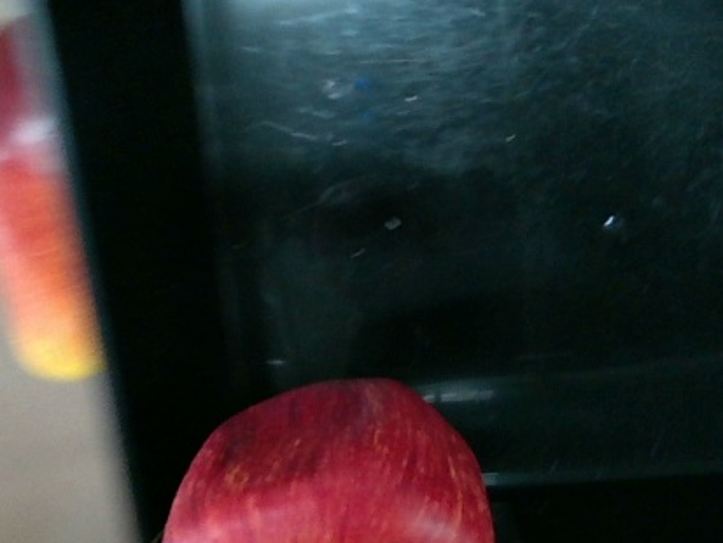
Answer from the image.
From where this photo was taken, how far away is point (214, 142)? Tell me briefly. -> 9.8 in.
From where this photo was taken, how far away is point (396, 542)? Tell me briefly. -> 4.5 in.
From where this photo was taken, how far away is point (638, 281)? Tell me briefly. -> 10.3 in.
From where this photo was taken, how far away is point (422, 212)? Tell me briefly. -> 10.1 in.
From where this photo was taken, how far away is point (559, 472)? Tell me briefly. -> 11.3 in.
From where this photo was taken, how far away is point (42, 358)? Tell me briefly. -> 9.1 in.
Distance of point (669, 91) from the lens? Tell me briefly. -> 9.5 in from the camera.
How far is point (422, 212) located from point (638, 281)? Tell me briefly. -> About 3.5 in, straight-line.
